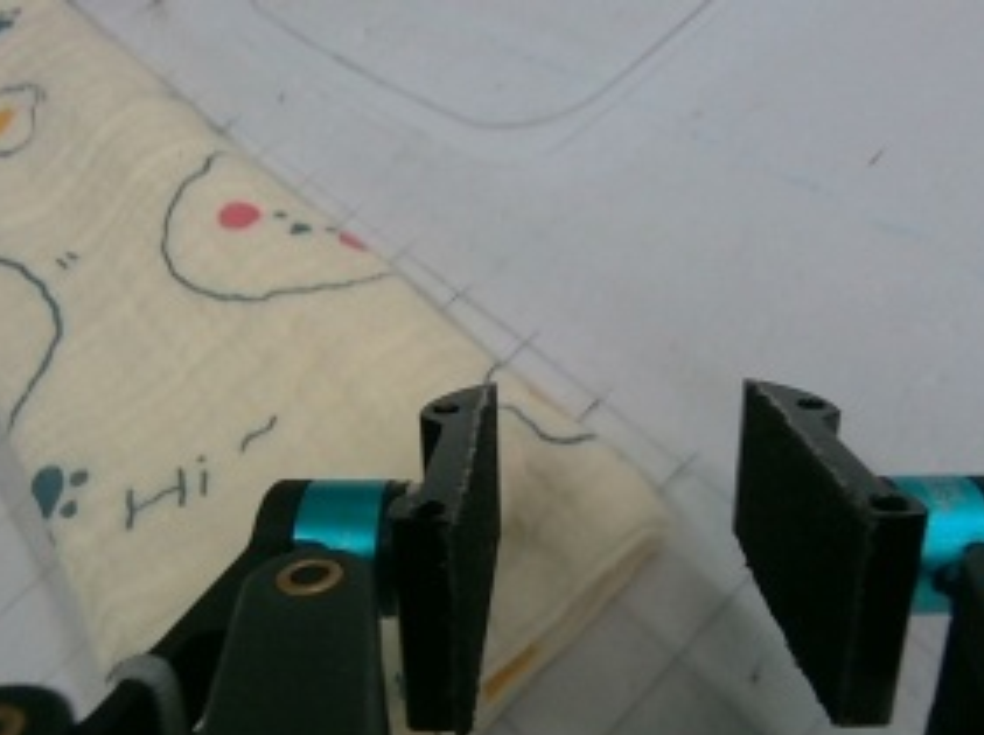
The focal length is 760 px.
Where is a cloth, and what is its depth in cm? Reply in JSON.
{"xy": [211, 355], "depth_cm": 13.1}
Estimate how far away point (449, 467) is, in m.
0.078
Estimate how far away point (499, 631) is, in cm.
10.7
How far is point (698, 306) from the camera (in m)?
0.137
